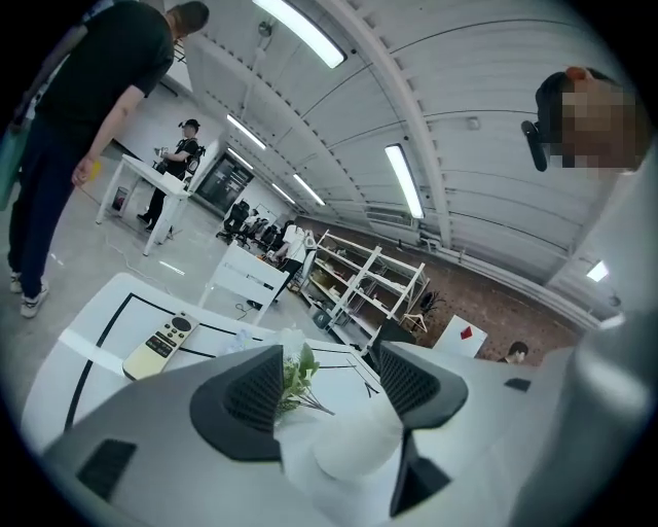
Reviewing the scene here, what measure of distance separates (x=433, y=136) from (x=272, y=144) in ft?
12.723

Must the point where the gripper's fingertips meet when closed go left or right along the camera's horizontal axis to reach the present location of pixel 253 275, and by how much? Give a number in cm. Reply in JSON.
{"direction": "left", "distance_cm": 42.6}

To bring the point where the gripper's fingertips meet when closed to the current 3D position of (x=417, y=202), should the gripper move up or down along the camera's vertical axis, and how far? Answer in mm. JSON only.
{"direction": "up", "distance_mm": 949}

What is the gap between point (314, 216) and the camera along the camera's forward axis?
535.4cm

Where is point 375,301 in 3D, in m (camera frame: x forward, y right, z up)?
(2.605, 0.757, -0.597)

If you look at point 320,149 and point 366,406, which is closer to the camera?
point 366,406

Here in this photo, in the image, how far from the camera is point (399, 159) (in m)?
1.471

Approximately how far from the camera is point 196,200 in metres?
3.486

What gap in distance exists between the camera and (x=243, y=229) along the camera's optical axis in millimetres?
4145

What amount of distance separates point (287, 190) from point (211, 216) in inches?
96.70

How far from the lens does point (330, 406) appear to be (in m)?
0.286

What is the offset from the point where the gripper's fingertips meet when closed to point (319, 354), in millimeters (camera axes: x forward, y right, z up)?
(365, -51, -239)

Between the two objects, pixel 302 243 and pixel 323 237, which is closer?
pixel 302 243

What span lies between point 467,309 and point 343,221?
4.160 m

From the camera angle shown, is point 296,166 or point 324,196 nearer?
point 296,166

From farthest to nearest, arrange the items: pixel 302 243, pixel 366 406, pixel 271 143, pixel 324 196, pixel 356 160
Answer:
1. pixel 324 196
2. pixel 271 143
3. pixel 356 160
4. pixel 302 243
5. pixel 366 406

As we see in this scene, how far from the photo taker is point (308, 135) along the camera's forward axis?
2335 millimetres

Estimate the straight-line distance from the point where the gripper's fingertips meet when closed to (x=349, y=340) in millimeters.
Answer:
2889

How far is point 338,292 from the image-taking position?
10.899ft

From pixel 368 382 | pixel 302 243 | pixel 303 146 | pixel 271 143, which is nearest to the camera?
pixel 368 382

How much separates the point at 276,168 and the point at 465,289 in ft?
18.446

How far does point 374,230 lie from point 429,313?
2.415 meters

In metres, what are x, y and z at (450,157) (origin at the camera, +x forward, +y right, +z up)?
(1.313, 1.375, 1.263)

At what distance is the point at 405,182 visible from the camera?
5.701 feet

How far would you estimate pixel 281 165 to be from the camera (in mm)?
3997

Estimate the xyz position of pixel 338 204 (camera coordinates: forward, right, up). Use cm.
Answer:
(444.1, 19.8, 186.8)

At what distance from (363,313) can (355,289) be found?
0.677 m
